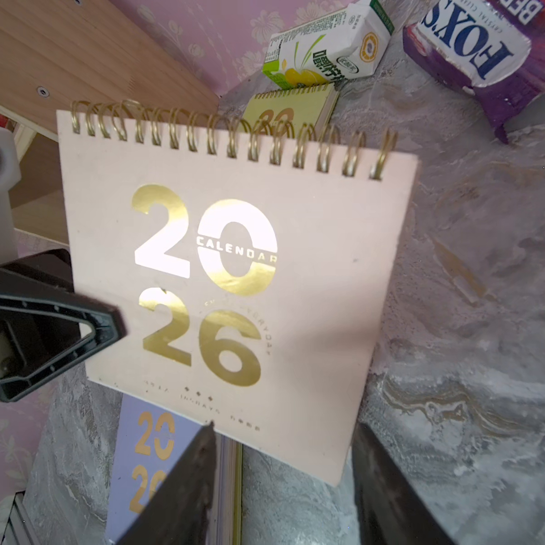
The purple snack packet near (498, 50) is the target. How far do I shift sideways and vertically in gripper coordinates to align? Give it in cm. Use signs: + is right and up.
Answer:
(14.2, 11.7)
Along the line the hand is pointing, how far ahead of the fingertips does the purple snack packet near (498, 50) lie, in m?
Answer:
0.176
